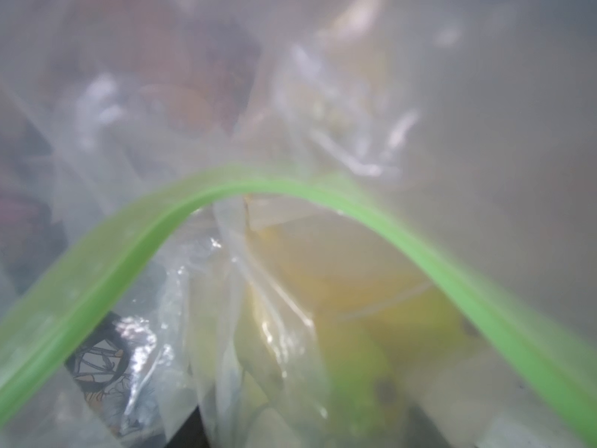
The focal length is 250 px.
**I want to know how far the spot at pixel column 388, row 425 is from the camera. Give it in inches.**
2.7

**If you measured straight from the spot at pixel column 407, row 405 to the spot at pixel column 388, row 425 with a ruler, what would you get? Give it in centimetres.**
0.8

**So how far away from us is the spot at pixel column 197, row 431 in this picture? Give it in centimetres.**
6.3

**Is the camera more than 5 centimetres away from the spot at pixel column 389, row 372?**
yes

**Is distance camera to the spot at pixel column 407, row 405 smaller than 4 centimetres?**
no

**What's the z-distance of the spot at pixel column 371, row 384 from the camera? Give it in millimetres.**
85

